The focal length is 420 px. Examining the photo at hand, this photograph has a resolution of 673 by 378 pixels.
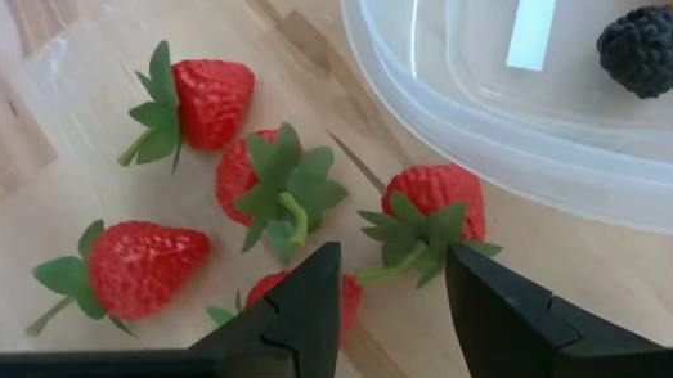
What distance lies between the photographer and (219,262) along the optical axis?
0.500 ft

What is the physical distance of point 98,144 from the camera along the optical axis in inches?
6.76

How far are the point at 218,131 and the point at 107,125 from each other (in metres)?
0.06

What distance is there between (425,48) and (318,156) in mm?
59

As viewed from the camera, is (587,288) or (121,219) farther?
(121,219)

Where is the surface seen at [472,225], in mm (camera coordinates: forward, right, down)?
(118, 39, 11)

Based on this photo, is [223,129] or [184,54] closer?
[223,129]

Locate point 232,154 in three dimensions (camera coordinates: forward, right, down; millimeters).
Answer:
(130, -31, -10)

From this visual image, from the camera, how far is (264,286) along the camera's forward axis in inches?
4.93

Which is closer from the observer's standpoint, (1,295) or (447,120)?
(447,120)

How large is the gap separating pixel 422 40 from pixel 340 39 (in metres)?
0.03

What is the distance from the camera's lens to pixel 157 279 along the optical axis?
0.437 feet

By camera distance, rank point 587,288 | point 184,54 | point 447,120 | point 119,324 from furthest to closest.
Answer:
point 184,54, point 119,324, point 587,288, point 447,120

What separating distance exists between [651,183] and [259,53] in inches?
5.45

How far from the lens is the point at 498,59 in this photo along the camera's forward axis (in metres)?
0.15

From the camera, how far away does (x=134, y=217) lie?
0.16m

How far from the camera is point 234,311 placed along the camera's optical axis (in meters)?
0.15

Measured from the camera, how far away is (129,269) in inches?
5.09

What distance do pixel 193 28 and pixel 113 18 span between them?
38 mm

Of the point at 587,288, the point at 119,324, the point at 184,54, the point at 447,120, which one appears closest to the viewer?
the point at 447,120

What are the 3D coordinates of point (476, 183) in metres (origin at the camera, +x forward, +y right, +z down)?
(0.125, 0.043, -0.002)

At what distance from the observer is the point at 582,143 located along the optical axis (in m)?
0.14
